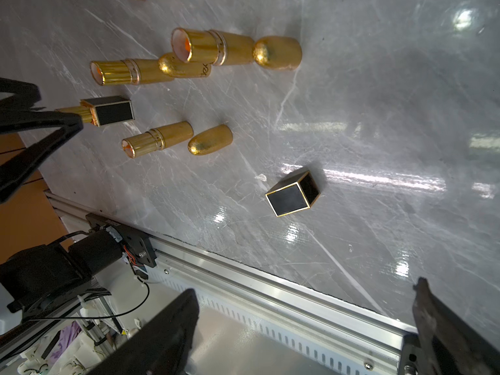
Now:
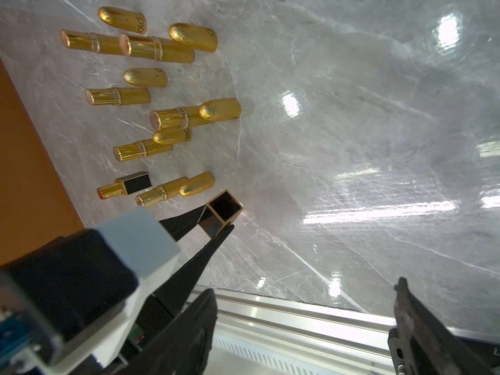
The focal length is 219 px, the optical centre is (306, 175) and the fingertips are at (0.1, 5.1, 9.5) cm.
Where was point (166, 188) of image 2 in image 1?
[164, 135]
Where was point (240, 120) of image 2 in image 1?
[294, 74]
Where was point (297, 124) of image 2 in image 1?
[383, 106]
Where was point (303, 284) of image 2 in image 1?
[321, 275]
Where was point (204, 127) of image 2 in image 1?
[234, 67]
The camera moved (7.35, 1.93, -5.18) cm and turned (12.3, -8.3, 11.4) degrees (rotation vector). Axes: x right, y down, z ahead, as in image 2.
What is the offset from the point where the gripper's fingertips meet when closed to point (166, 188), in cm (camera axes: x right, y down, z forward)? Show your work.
Same point in image 1: (164, 135)
Lens distortion: small
Without the rotation = (164, 135) rotated by (-12.3, 8.3, -11.4) degrees = (206, 207)
Disparity in x = 206 − 166 = 40 px
Pixels from centre = 206 − 306 = -100 px
Depth = (focal length × move right − pixels from centre × move ahead) / disparity = (219 × 7.35 − (-100) × (-5.18)) / 40 = (1609.65 − 518) / 40 = 1091.65 / 40 = 27.3 cm
Right of the camera = (x − centre x) × depth / focal length = (166 − 306) × 27.3 / 219 = -17.5 cm
Down from the camera = (y − centre y) × depth / focal length = (188 − 175) × 27.3 / 219 = 1.6 cm
Offset = (right, down, depth) − fingertips = (-17.5, 1.6, 27.3) − (0.1, 5.1, 9.5) = (-17.6, -3.5, 17.8) cm
Would closing now pinch that exact spot? no
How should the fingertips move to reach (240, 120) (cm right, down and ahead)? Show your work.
Same point in image 1: (294, 74)
Lens distortion: small
Without the rotation = (294, 74) rotated by (-12.3, 8.3, -11.4) degrees = (312, 128)
Disparity in x = 312 − 240 = 72 px
Pixels from centre = 312 − 306 = 6 px
Depth = (focal length × move right − pixels from centre × move ahead) / disparity = (219 × 7.35 − 6 × (-5.18)) / 72 = (1609.65 − (-31.08)) / 72 = 1640.73 / 72 = 22.8 cm
Right of the camera ≈ -6.9 cm
Down from the camera ≈ -5.3 cm
Offset = (right, down, depth) − fingertips = (-6.9, -5.3, 22.8) − (0.1, 5.1, 9.5) = (-7.0, -10.4, 13.3) cm
Would closing now pinch that exact spot? no
